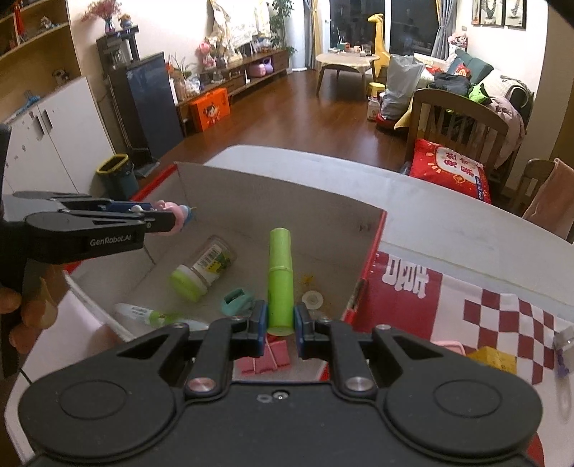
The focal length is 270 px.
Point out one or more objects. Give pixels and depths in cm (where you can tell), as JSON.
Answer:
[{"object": "red-and-white checked cloth", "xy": [502, 316], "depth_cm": 25.2}, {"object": "small bottle", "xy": [563, 345]}, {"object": "box", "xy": [273, 194], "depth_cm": 30.0}, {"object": "white tube", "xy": [151, 316], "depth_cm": 28.3}, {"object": "green cylinder tube", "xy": [281, 280], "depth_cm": 15.0}, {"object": "white table", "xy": [448, 216], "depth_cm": 38.3}]

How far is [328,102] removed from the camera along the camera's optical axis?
8.848 feet

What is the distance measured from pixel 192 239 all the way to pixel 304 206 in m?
0.181

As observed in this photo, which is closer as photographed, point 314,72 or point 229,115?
point 229,115

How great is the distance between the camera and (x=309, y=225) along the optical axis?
1.007 feet

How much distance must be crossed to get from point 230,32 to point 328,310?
3463 millimetres

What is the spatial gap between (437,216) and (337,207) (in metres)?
0.228

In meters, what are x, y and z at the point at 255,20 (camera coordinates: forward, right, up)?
(2.696, -0.331, 3.104)

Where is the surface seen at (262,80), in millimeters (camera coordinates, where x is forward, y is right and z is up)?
(3266, -250, 2340)

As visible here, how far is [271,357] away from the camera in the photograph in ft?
0.815

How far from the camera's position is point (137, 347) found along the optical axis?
0.072 meters

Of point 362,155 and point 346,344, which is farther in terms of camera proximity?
point 362,155

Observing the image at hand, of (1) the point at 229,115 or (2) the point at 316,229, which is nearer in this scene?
(2) the point at 316,229

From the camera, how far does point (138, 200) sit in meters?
0.293

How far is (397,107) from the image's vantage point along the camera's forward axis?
1.937 m

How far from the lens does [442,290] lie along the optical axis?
0.972ft

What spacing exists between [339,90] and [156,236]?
3456 millimetres

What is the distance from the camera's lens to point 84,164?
1441 millimetres
